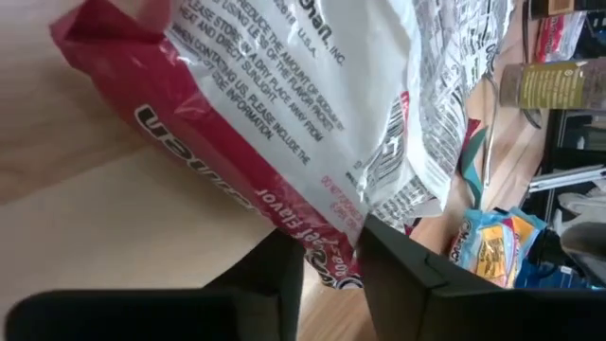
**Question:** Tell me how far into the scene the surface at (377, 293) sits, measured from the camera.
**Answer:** Roughly 0.083 meters from the viewpoint.

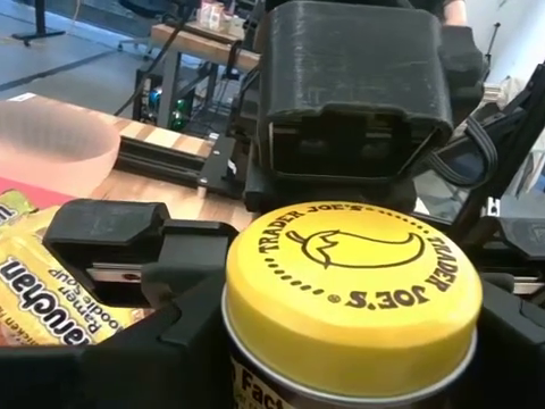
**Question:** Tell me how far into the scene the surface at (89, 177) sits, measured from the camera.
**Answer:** Roughly 0.423 meters from the viewpoint.

